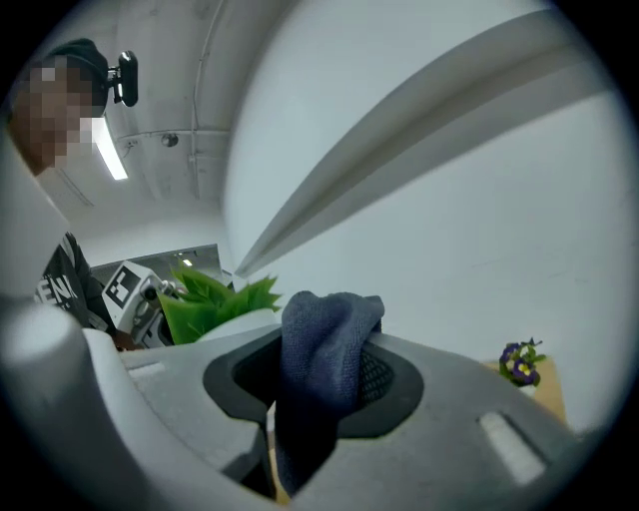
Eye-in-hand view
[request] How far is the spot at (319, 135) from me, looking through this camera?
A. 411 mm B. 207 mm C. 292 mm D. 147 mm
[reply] A.
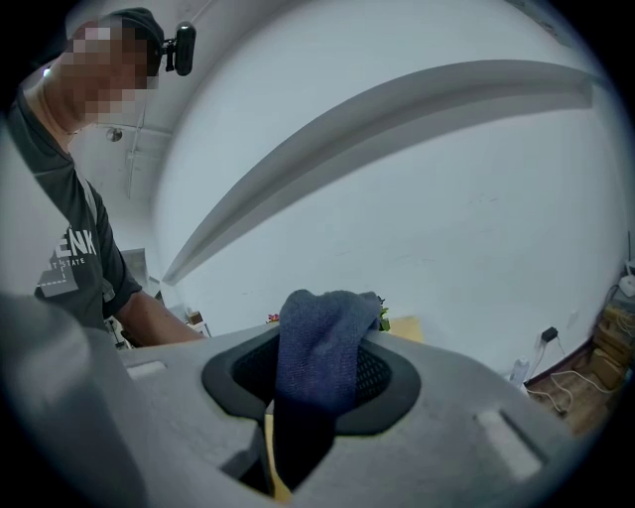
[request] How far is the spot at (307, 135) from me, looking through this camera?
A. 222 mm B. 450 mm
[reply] B.
